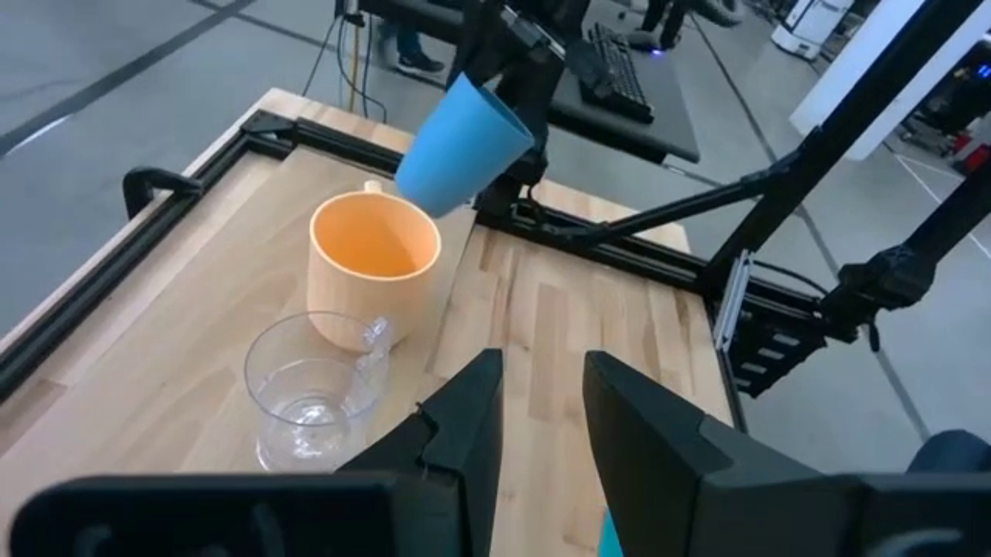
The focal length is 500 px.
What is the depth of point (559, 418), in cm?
56.4
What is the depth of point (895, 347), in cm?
233.3
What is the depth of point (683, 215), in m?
0.70
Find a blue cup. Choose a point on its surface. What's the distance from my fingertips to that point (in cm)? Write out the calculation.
Where the fingertips would meet: pixel (546, 371), depth ≈ 11.0 cm
Blue cup: pixel (473, 140), depth ≈ 37.1 cm
Ahead = object depth − fingertip depth = 37.1 − 11.0 = 26.1 cm
Right of the fingertips ≈ -3.0 cm
Down from the fingertips ≈ -12.5 cm
Total distance = √(ahead² + right² + down²) = √(26.1² + (-3.0)² + (-12.5)²) = 29.1 cm
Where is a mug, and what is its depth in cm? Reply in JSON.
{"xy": [373, 234], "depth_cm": 36.5}
